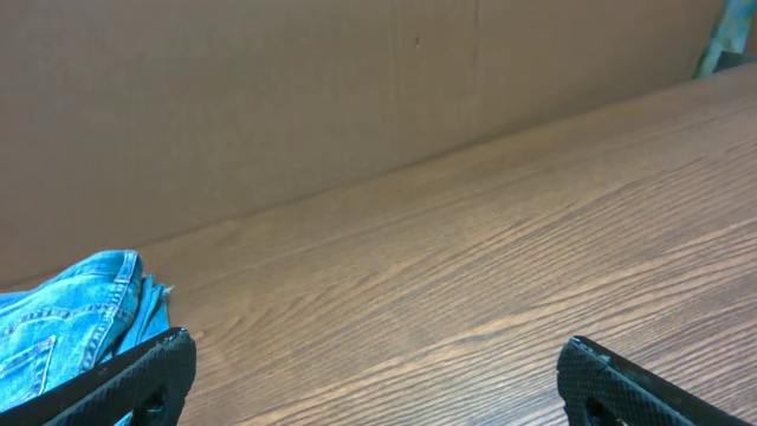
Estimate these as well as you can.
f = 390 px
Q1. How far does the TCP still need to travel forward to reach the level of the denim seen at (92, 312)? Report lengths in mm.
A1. 196 mm

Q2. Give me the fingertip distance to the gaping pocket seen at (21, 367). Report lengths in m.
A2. 0.38 m

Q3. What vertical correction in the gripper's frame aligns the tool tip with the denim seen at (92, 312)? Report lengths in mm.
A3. 158 mm down

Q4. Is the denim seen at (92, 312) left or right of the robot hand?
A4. left

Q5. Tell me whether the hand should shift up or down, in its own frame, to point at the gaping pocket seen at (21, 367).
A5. down

